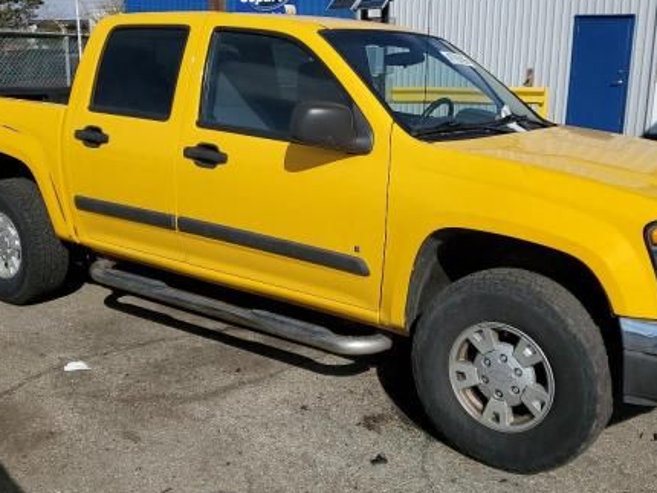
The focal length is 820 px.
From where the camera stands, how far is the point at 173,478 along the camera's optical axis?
11.0 ft

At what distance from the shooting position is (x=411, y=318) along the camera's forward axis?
368 cm

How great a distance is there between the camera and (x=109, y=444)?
3634 millimetres

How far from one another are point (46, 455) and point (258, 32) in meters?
2.24

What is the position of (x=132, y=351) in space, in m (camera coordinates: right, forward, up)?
(-1.12, 4.72, -0.60)

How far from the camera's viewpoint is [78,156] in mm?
4779

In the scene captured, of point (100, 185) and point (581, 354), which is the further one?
point (100, 185)

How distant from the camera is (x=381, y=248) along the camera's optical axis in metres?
3.62

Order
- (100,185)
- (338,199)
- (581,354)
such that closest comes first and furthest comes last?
(581,354), (338,199), (100,185)

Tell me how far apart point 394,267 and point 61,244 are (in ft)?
8.46

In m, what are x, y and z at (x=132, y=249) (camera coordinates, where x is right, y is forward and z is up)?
(-1.12, 4.74, -0.02)

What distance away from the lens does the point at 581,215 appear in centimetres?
306

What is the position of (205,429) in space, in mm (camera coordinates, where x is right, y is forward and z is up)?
(-564, 3775, -842)

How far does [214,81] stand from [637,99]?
1137cm

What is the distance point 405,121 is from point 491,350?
3.66ft

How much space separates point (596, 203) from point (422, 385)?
3.60ft

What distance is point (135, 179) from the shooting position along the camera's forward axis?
4499 mm

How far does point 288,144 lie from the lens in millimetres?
3861

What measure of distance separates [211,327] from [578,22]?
37.3 feet

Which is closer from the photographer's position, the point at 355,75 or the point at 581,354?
the point at 581,354

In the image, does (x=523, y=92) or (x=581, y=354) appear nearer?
(x=581, y=354)

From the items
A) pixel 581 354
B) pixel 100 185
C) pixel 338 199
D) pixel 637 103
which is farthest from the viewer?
pixel 637 103

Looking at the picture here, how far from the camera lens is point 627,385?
10.0 feet
